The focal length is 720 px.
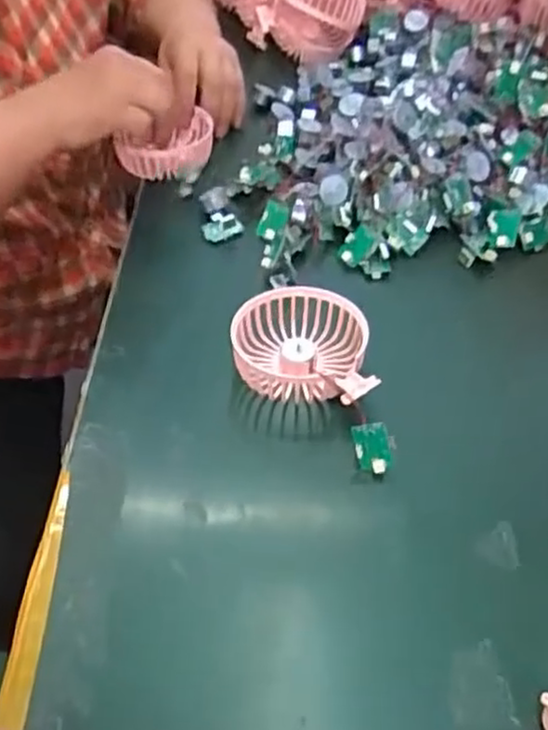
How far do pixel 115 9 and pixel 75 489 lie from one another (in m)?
0.635

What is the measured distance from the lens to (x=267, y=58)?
2.879 ft

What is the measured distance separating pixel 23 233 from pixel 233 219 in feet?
0.887

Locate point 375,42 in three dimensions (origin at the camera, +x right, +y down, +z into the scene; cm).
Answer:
(10.2, -32.2, 81.6)

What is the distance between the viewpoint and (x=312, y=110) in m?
0.720

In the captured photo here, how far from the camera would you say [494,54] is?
27.04 inches

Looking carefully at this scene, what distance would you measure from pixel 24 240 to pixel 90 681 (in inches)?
21.14

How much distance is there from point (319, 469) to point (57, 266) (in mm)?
468

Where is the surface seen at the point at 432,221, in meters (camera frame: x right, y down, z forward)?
(0.121, -0.105, 0.590)

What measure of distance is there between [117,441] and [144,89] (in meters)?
0.298

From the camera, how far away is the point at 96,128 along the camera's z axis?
0.599m

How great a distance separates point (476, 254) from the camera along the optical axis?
0.580 meters

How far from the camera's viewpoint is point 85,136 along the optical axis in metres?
0.602

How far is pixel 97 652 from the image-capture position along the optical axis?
13.77 inches

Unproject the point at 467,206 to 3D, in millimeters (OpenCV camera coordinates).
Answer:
(149, -117, 597)

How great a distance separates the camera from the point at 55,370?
84.5 cm

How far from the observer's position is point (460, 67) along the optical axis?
69.4 cm
